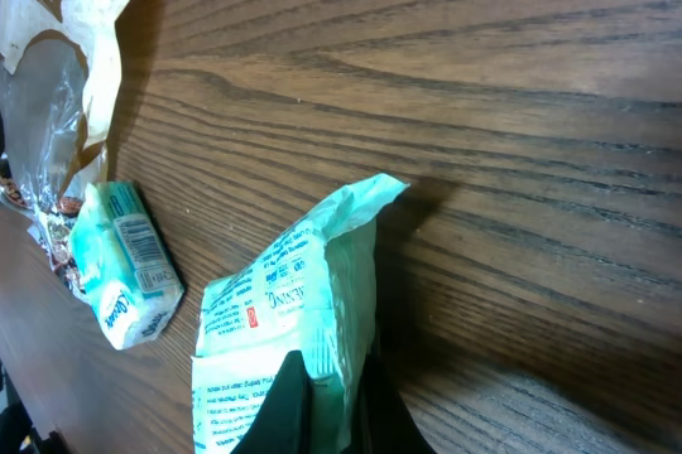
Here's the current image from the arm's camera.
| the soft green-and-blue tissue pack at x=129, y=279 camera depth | 187 mm |
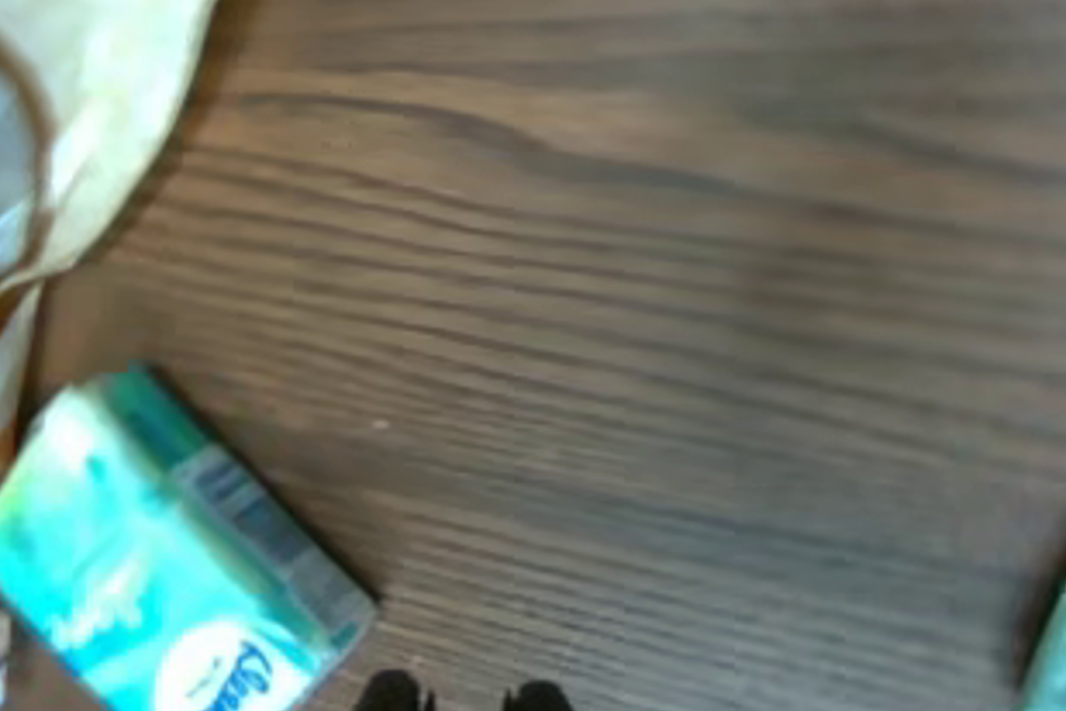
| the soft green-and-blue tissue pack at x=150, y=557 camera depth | 219 mm |
